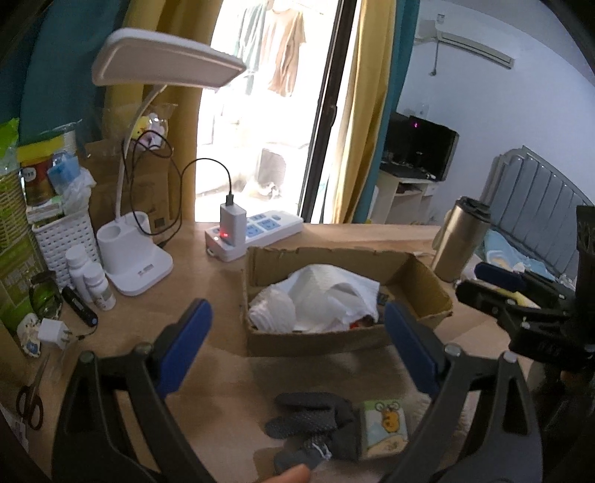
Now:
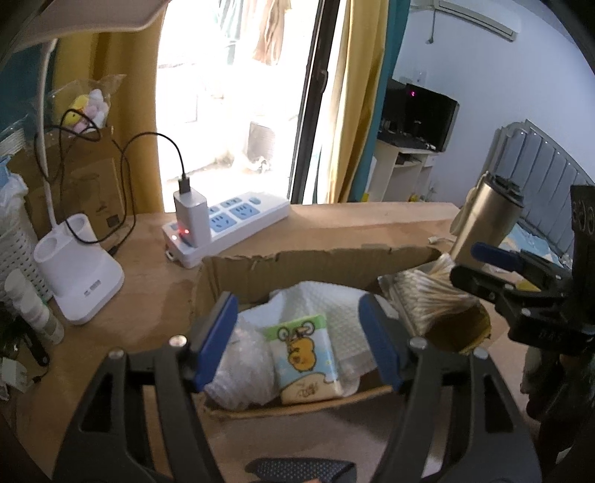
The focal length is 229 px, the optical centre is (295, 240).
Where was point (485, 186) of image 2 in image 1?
[457, 207]
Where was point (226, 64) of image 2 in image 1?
[244, 94]
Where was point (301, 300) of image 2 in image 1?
[311, 275]
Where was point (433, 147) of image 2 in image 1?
[433, 177]
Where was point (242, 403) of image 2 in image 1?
[276, 330]
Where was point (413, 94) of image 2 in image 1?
[416, 125]
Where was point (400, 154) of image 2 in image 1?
[401, 184]
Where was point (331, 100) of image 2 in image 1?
[338, 133]
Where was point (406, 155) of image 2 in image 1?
[407, 185]
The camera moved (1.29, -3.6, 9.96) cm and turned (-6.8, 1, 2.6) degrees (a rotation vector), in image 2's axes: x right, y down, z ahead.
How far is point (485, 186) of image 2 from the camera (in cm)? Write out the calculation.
Same point in image 1: (457, 207)
Lens distortion: too large to triangulate
Depth ~ 24.1 cm
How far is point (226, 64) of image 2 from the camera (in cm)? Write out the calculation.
Same point in image 1: (244, 94)
Lens distortion: too large to triangulate
Depth ~ 100.5 cm
